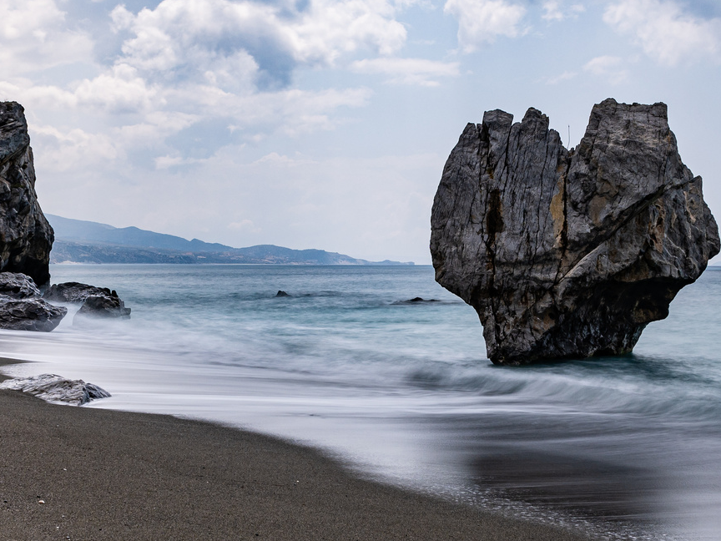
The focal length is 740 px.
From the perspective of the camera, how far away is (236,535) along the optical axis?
444cm

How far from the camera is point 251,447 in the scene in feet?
25.0

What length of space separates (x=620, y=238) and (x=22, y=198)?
107 ft

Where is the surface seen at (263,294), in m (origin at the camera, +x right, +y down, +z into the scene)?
(-8.15, 1.94, 61.13)

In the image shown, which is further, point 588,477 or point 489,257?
point 489,257

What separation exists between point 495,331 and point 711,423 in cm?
622

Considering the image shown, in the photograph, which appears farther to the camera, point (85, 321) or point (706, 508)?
point (85, 321)

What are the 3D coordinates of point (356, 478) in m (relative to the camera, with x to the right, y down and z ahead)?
(-0.04, 1.85, 6.68)

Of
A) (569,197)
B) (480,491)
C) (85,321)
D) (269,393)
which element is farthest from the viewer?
(85,321)

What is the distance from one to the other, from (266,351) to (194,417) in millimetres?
12433

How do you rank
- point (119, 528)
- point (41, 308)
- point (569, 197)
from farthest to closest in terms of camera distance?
point (41, 308) → point (569, 197) → point (119, 528)

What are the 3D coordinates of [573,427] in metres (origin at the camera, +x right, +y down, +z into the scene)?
(3.06, 2.25, 10.99)

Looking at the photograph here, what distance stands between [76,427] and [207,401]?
4226mm

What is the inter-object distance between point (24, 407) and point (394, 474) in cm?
408

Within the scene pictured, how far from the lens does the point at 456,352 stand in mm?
20642

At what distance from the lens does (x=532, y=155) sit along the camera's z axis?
56.1ft

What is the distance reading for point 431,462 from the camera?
25.8ft

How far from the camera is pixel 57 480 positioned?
16.5ft

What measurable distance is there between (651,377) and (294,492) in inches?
445

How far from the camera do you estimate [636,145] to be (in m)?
15.8

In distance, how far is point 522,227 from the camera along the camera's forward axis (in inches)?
665

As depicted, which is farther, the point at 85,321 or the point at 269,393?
the point at 85,321

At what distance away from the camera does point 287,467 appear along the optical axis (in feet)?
22.1
